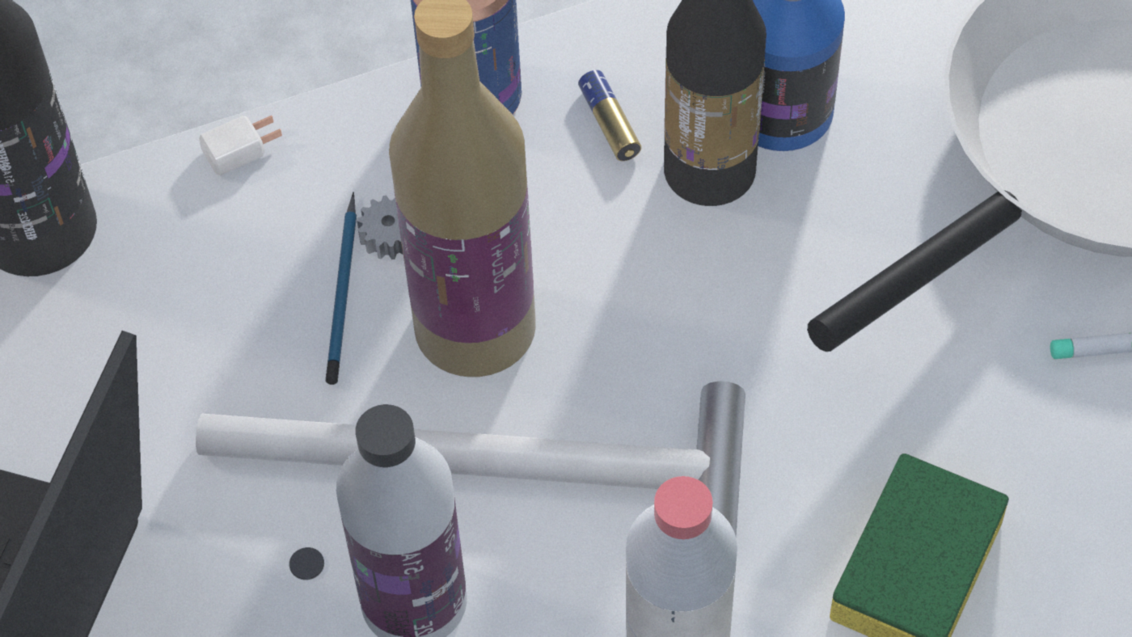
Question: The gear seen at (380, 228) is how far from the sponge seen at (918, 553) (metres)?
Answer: Around 0.40 metres.

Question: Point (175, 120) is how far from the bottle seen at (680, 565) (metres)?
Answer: Around 1.50 metres.

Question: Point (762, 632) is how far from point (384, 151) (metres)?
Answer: Around 0.42 metres.

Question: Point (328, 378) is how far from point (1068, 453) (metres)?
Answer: Around 0.45 metres.

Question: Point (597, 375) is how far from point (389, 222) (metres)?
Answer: Around 0.17 metres.

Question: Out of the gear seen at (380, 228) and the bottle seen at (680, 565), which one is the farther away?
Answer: The gear.

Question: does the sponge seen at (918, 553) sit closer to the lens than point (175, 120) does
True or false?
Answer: True.

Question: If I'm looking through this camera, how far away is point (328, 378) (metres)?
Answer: Around 1.47 metres.

